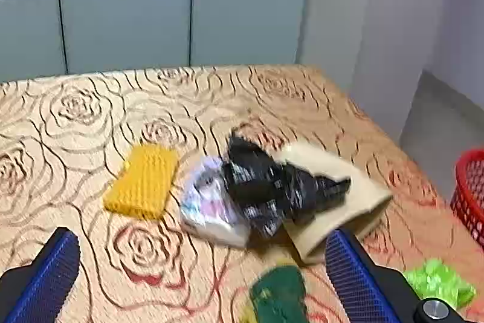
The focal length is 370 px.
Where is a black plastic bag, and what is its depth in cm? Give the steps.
Position in the image: (272, 192)
Endpoints: (261, 235), (289, 163)
Apparent size = sqrt((289 - 261)^2 + (235 - 163)^2) = 77 px
True size ≈ 5.2 cm
Distance from the camera = focal length * true size / apparent size = 370 * 5.2 / 77 = 25.0 cm
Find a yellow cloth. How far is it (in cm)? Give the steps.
Position in the image: (138, 195)
Endpoints: (121, 174), (170, 188)
Apparent size = sqrt((170 - 121)^2 + (188 - 174)^2) = 51 px
True size ≈ 4.3 cm
Distance from the camera = focal length * true size / apparent size = 370 * 4.3 / 51 = 31.2 cm
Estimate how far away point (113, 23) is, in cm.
96.4
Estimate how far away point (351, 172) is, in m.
0.271
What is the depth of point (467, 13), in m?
1.731
